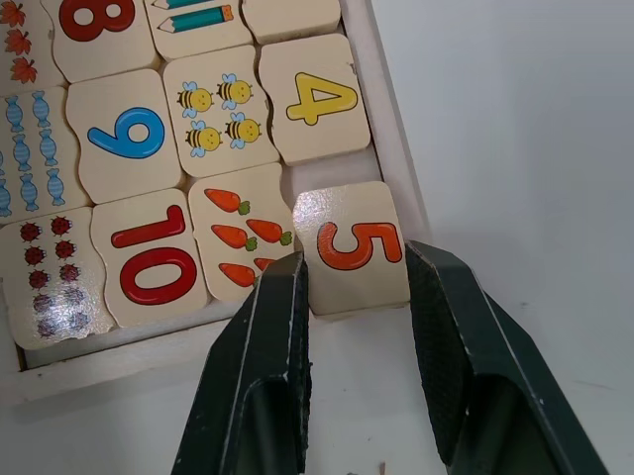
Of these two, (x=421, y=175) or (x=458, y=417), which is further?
(x=421, y=175)

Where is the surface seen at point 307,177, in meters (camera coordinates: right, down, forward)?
(-0.003, -0.017, 0.116)

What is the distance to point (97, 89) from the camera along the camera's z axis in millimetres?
112

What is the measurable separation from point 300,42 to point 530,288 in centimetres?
10.3

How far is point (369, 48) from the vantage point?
0.117m

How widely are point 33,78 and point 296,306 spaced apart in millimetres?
105

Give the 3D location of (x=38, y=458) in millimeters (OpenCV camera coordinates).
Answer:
(-82, 66, 113)

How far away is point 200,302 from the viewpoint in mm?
112

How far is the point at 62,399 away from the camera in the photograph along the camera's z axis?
11.3cm

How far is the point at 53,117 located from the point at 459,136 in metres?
0.121

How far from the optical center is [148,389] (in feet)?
0.375

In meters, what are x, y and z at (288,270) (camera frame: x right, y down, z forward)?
(-0.006, 0.008, 0.088)

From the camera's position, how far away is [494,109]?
11.9cm

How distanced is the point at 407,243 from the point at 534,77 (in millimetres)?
72

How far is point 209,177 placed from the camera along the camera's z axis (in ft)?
0.370

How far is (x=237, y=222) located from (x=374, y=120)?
5.1 centimetres

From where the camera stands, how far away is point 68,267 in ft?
0.363

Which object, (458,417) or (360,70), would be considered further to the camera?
(360,70)

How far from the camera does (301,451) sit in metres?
0.069

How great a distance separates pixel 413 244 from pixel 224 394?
5.9 centimetres

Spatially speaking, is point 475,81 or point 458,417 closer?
point 458,417
